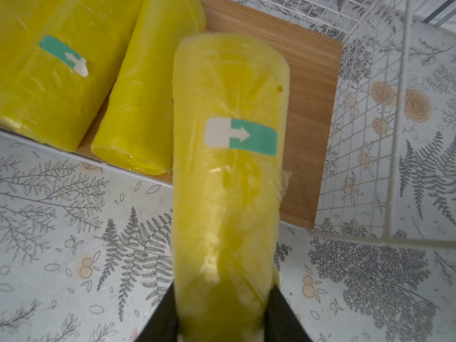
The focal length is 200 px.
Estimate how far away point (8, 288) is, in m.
0.14
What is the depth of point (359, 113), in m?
0.21
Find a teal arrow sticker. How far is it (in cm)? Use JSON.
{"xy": [234, 133], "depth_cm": 6.7}
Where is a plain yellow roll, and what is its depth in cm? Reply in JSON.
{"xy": [46, 101], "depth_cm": 11.9}
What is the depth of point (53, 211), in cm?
15.6
